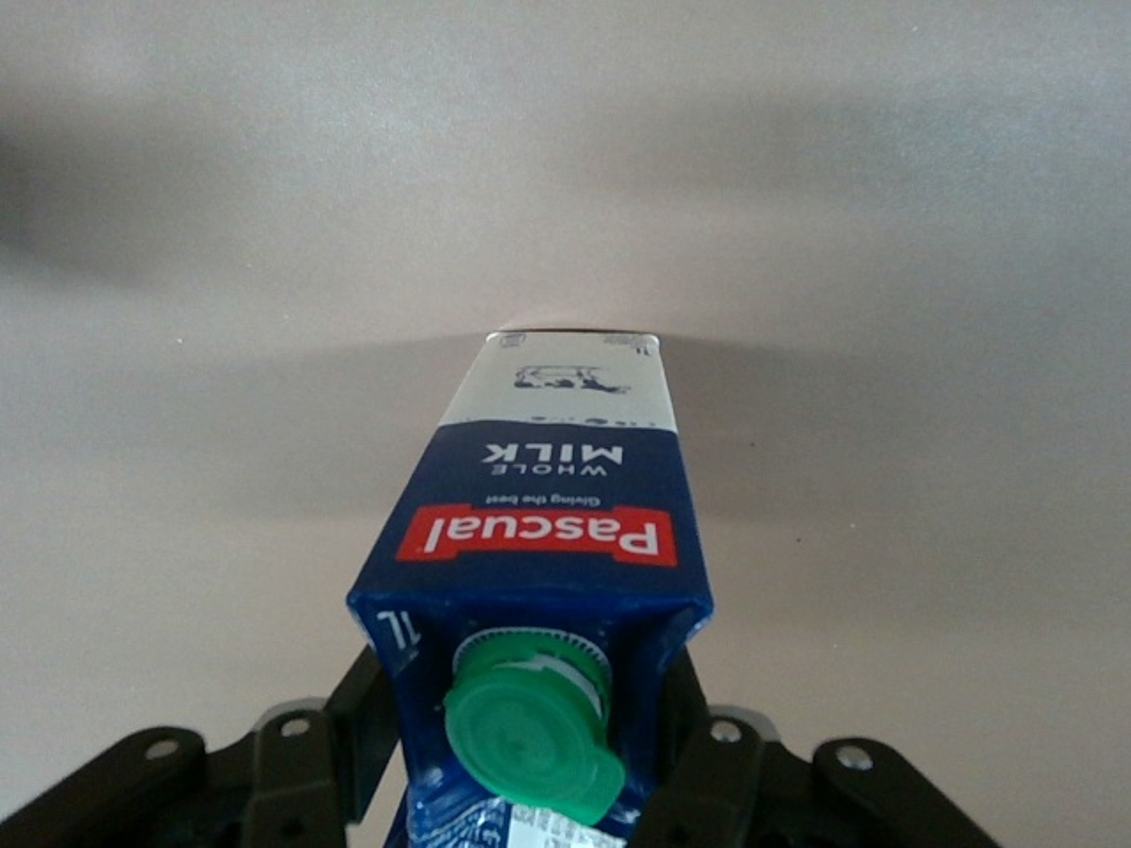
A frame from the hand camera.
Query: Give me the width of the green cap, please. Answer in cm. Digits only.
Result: 2.9
